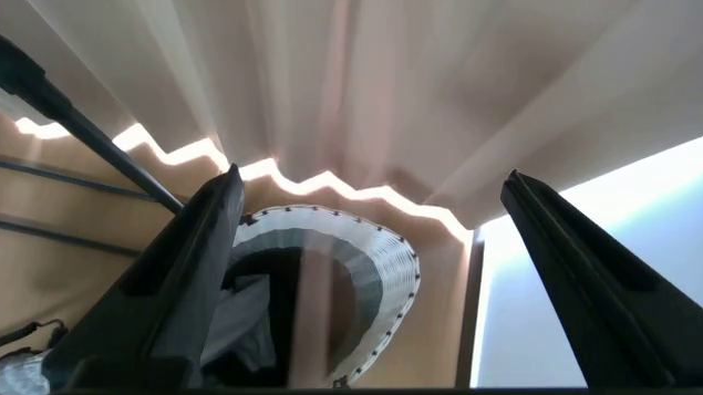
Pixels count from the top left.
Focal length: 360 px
Between point (474, 217) and point (254, 333), what's closest to the camera?
A. point (254, 333)
B. point (474, 217)
-> A
What is the distance between the camera and point (330, 308)?
A. 491 mm
B. 921 mm
-> B
From this vantage point, how far off is point (437, 359)?
A. 418 mm
B. 655 mm
C. 1027 mm
D. 267 mm
-> C
Looking at this photo, what's the depth of point (450, 266)?
A. 1111 mm
B. 1739 mm
-> A
does point (14, 130) exceed 600 mm in distance from the camera
A. No
B. Yes
-> B
Estimate depth: point (132, 247).
A. 1605 mm
B. 977 mm
C. 594 mm
D. 2638 mm
-> B
Distance between point (14, 130) and point (450, 266) please
A. 1334 mm
B. 691 mm
-> A
